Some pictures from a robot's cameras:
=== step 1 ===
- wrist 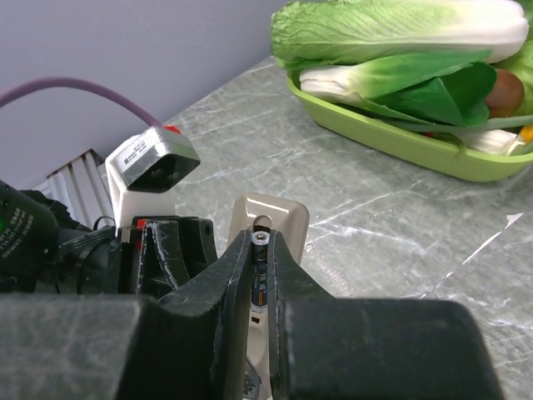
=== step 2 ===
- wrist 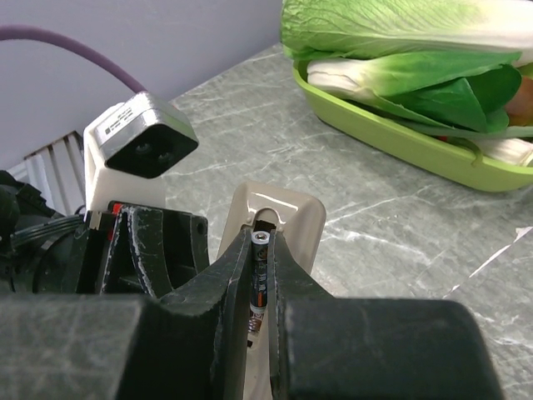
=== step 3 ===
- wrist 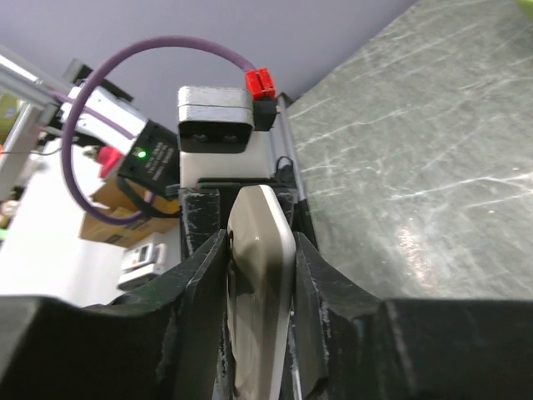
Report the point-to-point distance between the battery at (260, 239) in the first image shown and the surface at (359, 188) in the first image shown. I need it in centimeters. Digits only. 33.9
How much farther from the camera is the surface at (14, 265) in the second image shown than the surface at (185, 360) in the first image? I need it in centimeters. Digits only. 14.8
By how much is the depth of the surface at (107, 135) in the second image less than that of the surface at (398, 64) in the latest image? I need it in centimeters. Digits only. 32.8
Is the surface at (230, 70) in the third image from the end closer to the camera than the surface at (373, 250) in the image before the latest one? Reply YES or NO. NO
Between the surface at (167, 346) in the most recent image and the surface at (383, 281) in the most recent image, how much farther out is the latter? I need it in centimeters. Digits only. 32.1
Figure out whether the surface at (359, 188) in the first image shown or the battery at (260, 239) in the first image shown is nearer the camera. battery at (260, 239) in the first image shown
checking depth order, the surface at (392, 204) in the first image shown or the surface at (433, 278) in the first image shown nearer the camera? surface at (433, 278) in the first image shown
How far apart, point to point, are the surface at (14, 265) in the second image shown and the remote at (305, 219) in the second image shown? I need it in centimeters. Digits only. 17.6
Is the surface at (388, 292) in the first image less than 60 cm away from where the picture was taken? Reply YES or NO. YES
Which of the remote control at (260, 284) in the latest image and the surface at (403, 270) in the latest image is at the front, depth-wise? remote control at (260, 284) in the latest image
